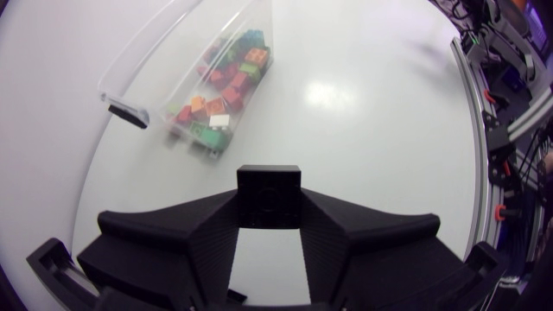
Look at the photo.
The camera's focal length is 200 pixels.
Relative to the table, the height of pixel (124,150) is 0 in.
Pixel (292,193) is 7 in above the table.
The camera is 11 in above the table.
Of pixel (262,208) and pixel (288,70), pixel (288,70) is lower.
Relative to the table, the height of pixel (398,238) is 9 in.
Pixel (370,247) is 9 in above the table.
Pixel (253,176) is 8 in above the table.
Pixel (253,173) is 8 in above the table.
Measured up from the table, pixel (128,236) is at 10 in.
